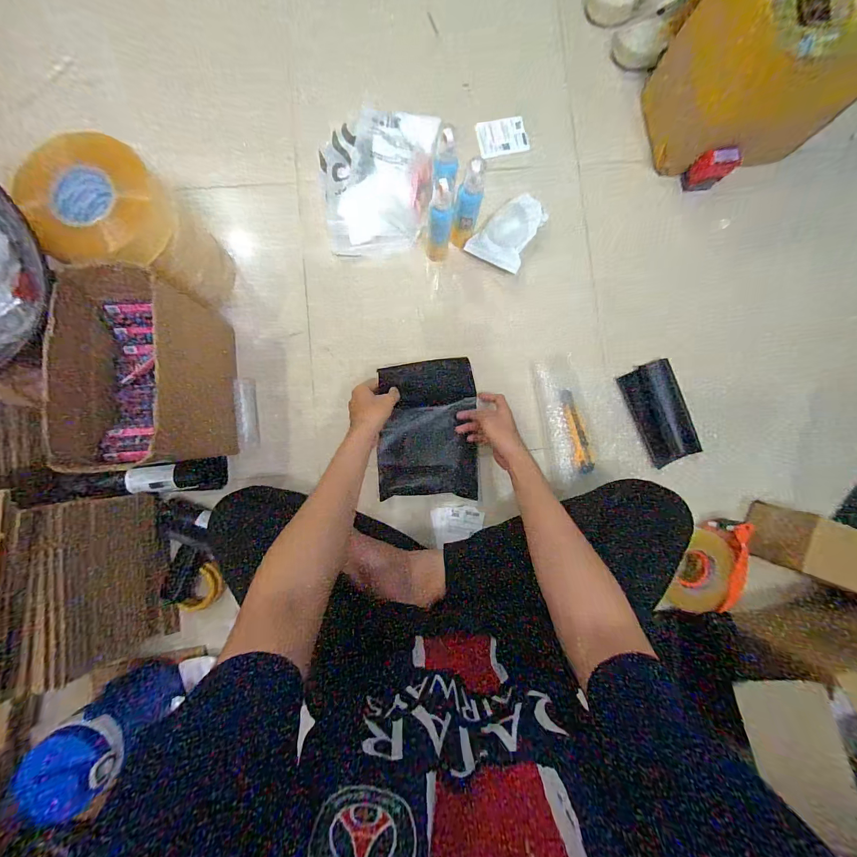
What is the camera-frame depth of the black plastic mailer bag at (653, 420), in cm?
73.1
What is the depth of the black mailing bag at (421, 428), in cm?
69.9
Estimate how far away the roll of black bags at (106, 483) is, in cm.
59.3
